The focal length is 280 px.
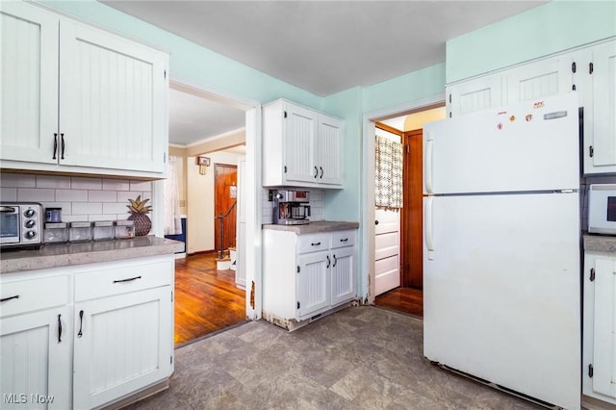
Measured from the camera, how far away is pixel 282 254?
2742mm

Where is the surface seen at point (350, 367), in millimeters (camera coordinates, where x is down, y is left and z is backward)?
(1182, -312, -2053)

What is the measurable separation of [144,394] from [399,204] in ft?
11.8

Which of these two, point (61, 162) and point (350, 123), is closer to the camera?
point (61, 162)

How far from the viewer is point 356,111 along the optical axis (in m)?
3.36

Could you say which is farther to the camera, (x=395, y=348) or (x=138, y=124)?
(x=395, y=348)

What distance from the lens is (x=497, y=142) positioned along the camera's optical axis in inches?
68.5

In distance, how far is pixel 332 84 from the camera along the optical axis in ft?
10.8

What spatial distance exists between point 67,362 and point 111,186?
1.15 metres

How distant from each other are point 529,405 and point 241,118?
448 cm

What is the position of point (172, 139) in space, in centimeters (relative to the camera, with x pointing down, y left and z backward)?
(-134, 275, -572)

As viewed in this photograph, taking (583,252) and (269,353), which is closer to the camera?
(583,252)

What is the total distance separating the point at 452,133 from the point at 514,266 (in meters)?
0.92

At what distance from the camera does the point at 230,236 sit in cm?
699

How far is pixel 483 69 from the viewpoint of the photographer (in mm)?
2230

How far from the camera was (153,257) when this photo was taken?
167cm

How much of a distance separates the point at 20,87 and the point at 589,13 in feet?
11.0

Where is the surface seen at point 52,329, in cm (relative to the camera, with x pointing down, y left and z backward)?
(59, 122, -134)

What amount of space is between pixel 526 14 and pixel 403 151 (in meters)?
2.30

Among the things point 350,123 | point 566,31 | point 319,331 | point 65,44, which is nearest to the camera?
point 65,44

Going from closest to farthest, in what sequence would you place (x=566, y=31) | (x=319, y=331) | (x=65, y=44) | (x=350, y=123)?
1. (x=65, y=44)
2. (x=566, y=31)
3. (x=319, y=331)
4. (x=350, y=123)

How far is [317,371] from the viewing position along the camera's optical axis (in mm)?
1993

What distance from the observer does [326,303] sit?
2.90 m
